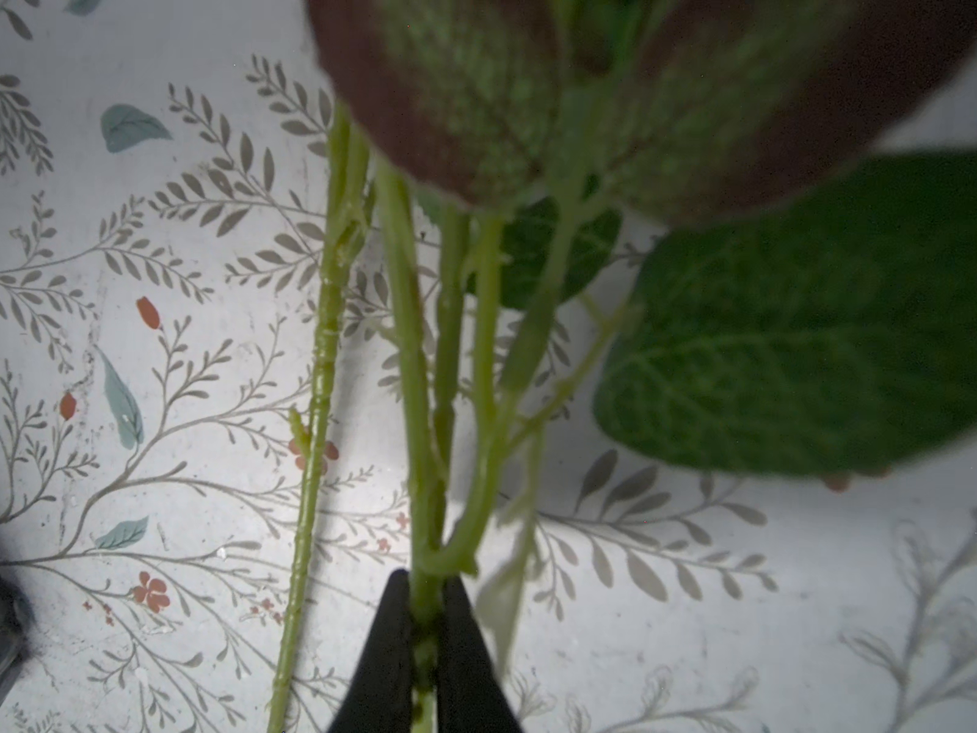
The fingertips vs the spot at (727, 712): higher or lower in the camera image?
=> higher
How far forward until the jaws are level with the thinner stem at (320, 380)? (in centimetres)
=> 3.7 centimetres
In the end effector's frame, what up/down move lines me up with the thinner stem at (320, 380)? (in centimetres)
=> 3.2 centimetres up
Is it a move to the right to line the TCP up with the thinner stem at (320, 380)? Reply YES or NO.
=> NO
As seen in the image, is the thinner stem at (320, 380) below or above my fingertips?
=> above
